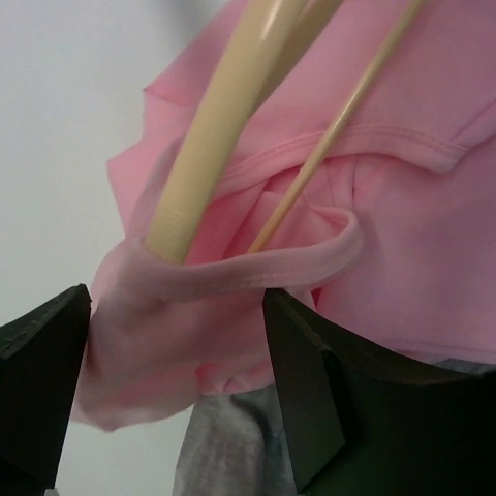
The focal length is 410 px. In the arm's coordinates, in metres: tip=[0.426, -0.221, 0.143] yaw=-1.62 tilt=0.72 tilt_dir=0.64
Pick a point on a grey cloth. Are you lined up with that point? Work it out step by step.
Grey cloth: pixel (235, 454)
Going straight down, the gripper lands at: (175, 298)
Error right in the image ≈ -0.005 m (as if seen from straight overhead; perspective puts the point's pixel right of the landing spot)
Error up in the image ≈ -0.146 m
Image right, in the arm's axes = (cos(yaw), sin(yaw)) = (cos(-1.62), sin(-1.62)) = (-0.049, -0.999)
Image up, in the arm's axes = (-sin(yaw), cos(yaw)) = (0.999, -0.049)
Move = error right · image right + error up · image up = -0.005 · (-0.049, -0.999) + (-0.146) · (0.999, -0.049) = (-0.146, 0.012) m
New position = tip + move = (0.426, -0.221) + (-0.146, 0.012) = (0.280, -0.209) m
Distance to move = √((-0.146)² + 0.012²) = 0.146 m
Lined up (within 0.02 m)? 0.146 ≥ 0.02, so no
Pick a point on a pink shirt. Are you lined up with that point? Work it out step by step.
Pink shirt: pixel (402, 233)
Going straight down, the gripper lands at: (175, 298)
Error right in the image ≈ 0.071 m
Error up in the image ≈ 0.010 m
Image right, in the arm's axes = (cos(yaw), sin(yaw)) = (cos(-1.62), sin(-1.62)) = (-0.049, -0.999)
Image up, in the arm's axes = (-sin(yaw), cos(yaw)) = (0.999, -0.049)
Move = error right · image right + error up · image up = 0.071 · (-0.049, -0.999) + 0.010 · (0.999, -0.049) = (0.007, -0.071) m
New position = tip + move = (0.426, -0.221) + (0.007, -0.071) = (0.433, -0.292) m
Distance to move = √(0.007² + (-0.071)²) = 0.071 m
Lined up (within 0.02 m)? 0.071 ≥ 0.02, so no
